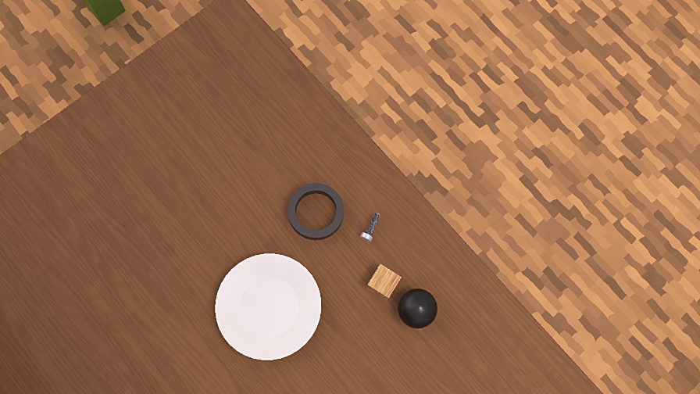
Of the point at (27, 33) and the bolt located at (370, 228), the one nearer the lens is the bolt located at (370, 228).
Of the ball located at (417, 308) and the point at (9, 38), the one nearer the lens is the ball located at (417, 308).
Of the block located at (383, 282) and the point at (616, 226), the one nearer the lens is the block located at (383, 282).
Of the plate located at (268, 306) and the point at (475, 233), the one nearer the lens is the plate located at (268, 306).
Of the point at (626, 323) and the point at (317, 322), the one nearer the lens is the point at (317, 322).
